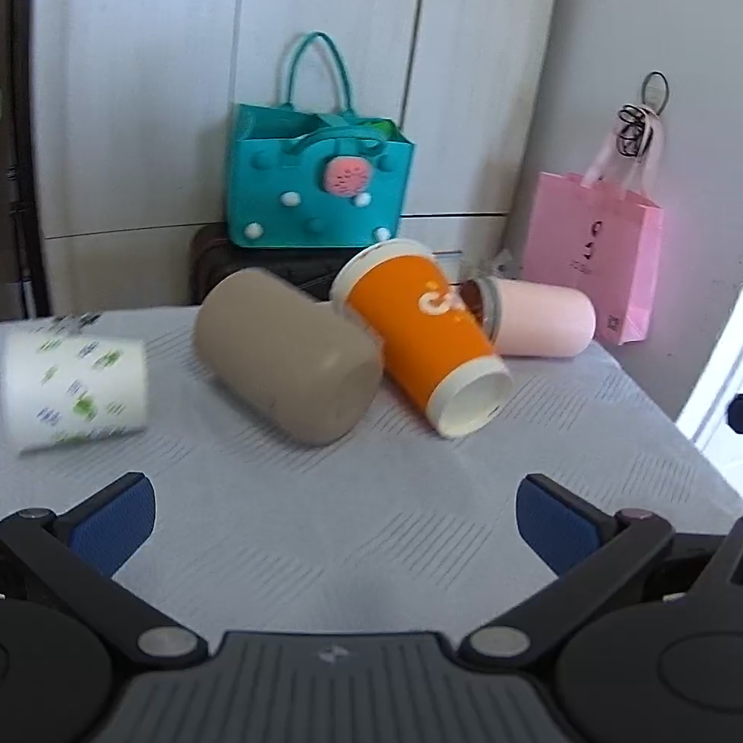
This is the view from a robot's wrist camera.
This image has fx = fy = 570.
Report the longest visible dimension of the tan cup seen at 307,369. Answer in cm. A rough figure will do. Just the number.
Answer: 12
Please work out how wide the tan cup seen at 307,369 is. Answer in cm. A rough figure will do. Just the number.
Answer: 7
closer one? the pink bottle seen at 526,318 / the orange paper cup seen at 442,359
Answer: orange paper cup
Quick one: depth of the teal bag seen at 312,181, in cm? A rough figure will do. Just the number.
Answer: 86
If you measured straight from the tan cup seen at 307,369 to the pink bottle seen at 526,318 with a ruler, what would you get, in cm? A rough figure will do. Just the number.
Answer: 21
